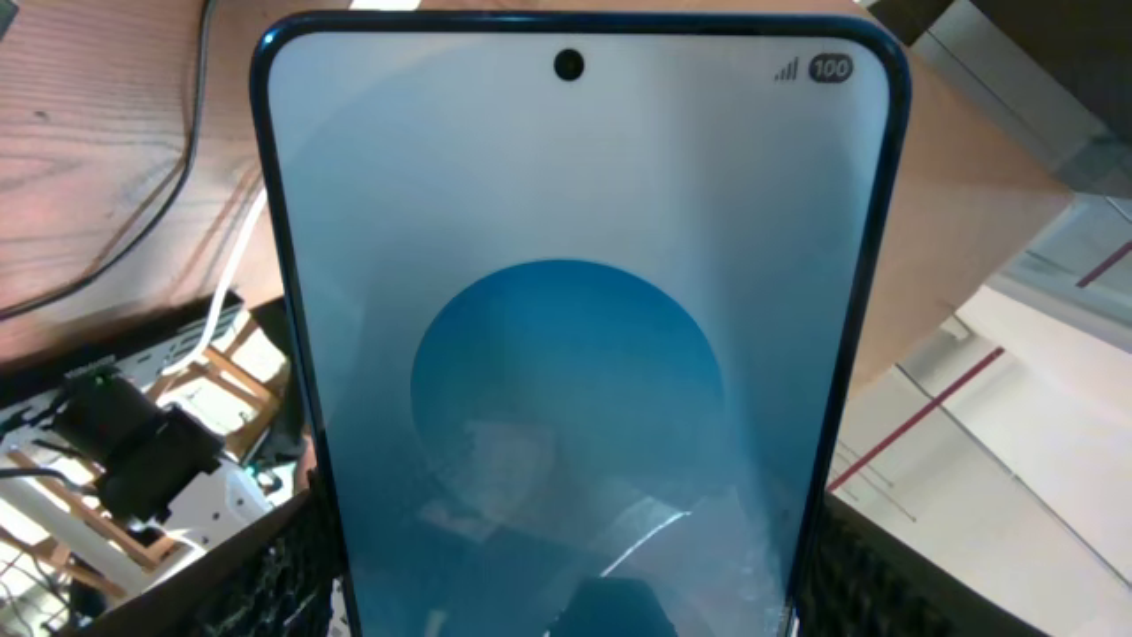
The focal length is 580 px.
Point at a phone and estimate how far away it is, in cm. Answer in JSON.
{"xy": [579, 191], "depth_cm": 7.1}
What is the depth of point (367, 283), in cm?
7.7
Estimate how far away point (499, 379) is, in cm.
8.2
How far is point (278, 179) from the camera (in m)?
0.072
